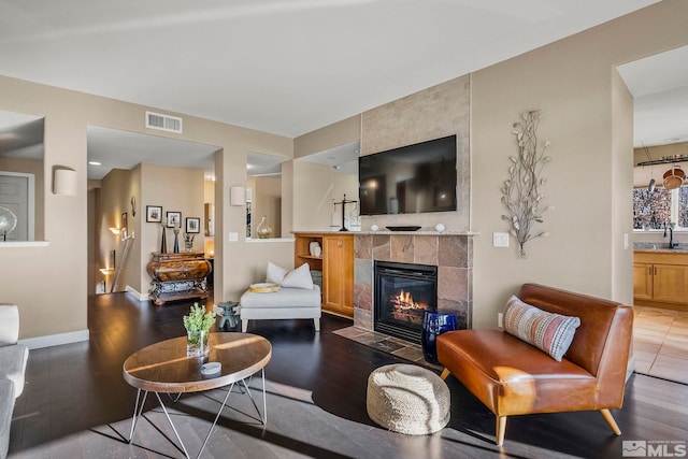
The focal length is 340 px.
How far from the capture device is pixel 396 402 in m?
2.03

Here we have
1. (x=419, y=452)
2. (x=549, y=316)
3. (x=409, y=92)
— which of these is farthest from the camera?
(x=409, y=92)

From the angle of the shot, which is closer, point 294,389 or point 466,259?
point 294,389

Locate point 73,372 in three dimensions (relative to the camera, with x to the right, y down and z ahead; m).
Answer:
(-2.31, 1.22, 2.90)

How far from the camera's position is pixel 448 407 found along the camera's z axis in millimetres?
2117

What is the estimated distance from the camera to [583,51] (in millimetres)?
2662

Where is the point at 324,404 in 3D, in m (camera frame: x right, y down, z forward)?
(-0.14, 1.22, 2.36)

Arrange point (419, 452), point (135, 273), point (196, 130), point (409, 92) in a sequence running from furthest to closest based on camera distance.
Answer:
point (135, 273)
point (196, 130)
point (409, 92)
point (419, 452)

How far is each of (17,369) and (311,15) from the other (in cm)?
288

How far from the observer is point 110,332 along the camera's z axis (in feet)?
13.2

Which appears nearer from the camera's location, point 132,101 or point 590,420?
point 590,420

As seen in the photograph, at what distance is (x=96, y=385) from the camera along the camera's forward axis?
8.71 ft

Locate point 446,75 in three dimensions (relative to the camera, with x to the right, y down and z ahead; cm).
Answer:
(103, -155, 341)

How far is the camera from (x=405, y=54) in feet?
9.77

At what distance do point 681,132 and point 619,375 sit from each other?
457 cm

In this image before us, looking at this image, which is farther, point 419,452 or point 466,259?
point 466,259

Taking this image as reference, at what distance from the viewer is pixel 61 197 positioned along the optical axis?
3.63 metres

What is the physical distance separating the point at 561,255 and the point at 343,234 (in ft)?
8.65

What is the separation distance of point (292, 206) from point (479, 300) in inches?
130

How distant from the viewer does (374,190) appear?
4.27m

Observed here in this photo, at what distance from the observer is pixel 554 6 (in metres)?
2.37

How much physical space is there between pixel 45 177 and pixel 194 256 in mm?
2704

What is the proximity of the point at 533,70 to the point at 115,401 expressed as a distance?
420cm
